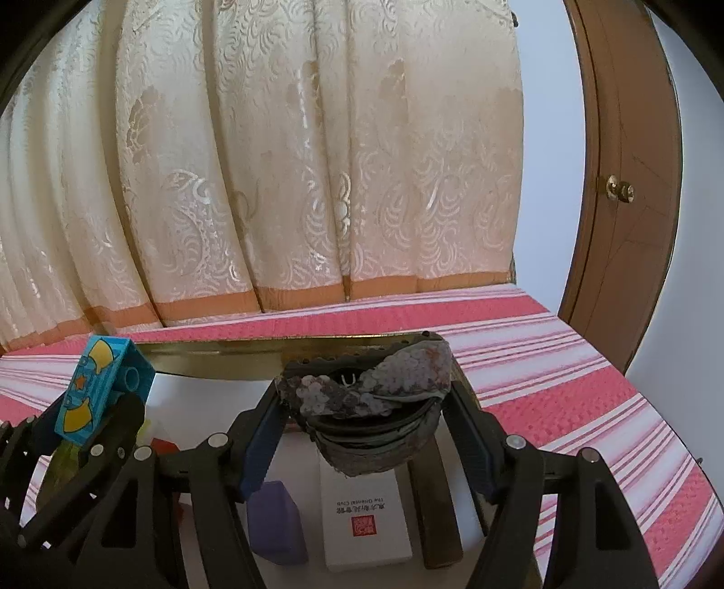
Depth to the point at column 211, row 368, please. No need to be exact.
The camera is 22 centimetres from the point at column 211, row 368.
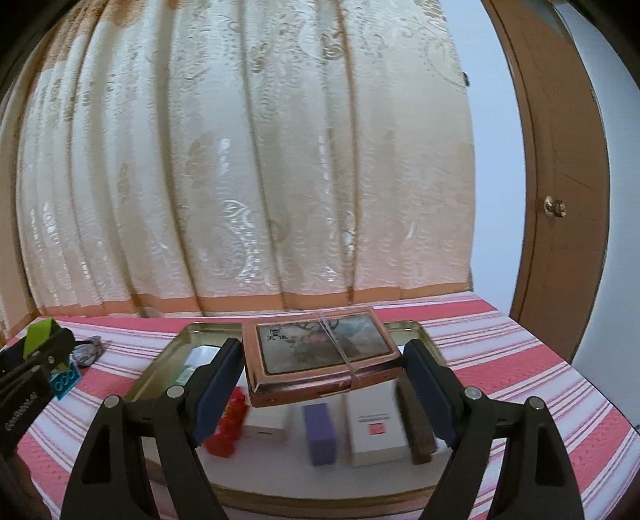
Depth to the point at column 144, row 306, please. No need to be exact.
The camera is 42 centimetres from the point at column 144, row 306.
